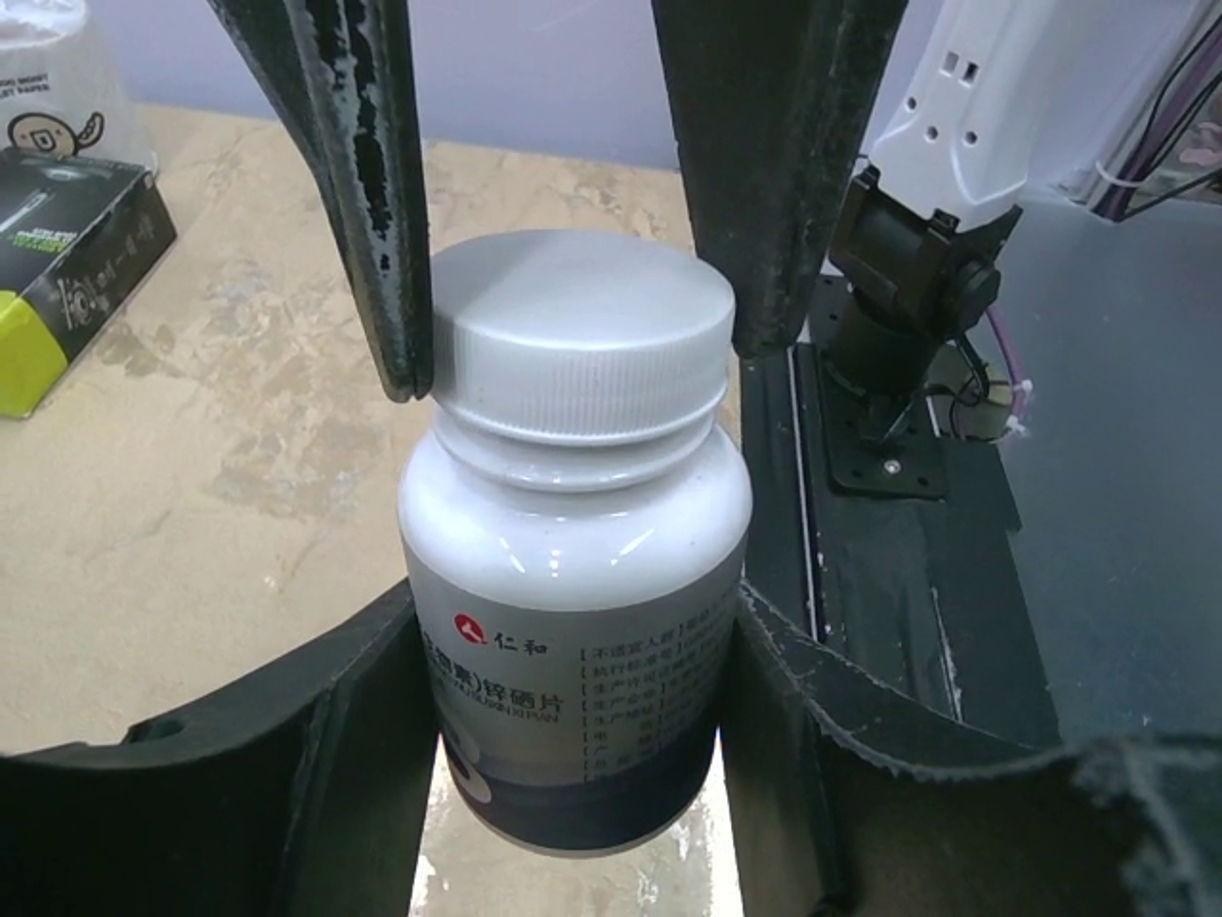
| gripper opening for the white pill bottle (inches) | 2 |
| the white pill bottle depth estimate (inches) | 3 |
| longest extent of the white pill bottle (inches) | 4 |
